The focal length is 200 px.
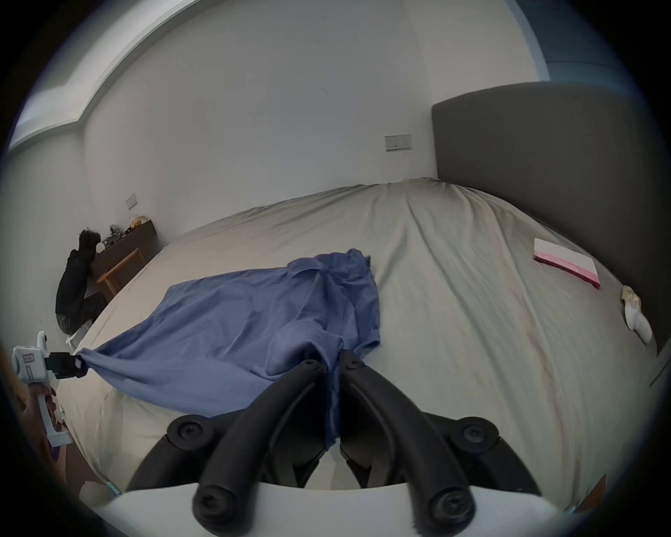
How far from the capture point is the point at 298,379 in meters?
0.077

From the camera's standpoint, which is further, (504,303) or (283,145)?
(283,145)

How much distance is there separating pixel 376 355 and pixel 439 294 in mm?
154

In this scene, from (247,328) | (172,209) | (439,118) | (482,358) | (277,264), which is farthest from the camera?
(172,209)

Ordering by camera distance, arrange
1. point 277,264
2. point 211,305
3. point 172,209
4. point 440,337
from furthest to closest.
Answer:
point 172,209 > point 277,264 > point 211,305 > point 440,337

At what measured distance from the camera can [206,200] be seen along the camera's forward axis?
1163mm

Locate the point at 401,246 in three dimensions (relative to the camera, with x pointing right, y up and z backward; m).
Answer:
(0.156, 0.052, -0.456)

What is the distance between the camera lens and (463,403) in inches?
6.15

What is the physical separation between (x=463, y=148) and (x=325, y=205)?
0.773 m

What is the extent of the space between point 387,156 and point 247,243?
0.976m

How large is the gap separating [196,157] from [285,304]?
4.456 feet

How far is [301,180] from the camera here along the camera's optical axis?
3.804 ft

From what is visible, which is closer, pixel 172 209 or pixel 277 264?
pixel 277 264

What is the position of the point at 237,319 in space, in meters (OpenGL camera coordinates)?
(-0.178, -0.092, -0.324)

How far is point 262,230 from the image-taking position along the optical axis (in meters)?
0.777

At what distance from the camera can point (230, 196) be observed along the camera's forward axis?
1.171 meters

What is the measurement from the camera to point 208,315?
0.348 metres

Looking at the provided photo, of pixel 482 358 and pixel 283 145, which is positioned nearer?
pixel 482 358

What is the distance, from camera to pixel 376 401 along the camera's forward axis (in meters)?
0.062

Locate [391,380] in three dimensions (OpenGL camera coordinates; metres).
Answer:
(0.066, -0.133, -0.207)

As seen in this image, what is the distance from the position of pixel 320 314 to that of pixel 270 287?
157mm

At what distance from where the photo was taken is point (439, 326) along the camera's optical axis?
25.4 cm

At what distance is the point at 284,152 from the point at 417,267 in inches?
42.91
